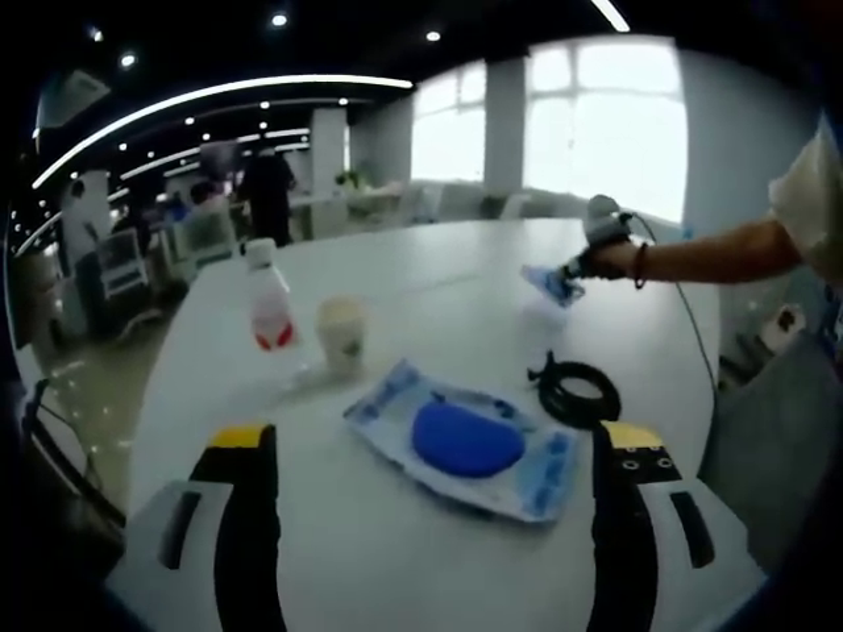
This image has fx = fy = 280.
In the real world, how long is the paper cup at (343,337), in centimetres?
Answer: It measures roughly 9.6 centimetres.
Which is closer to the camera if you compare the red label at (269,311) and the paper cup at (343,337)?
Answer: Pretty sure it's the red label.
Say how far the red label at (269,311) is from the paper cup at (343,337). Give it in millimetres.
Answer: Around 87 millimetres.
